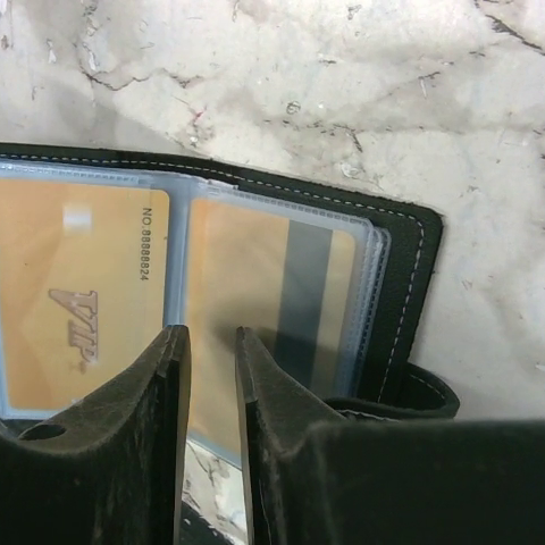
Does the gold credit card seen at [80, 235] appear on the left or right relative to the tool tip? Left.
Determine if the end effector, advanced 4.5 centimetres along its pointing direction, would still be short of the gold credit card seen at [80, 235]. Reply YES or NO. NO.
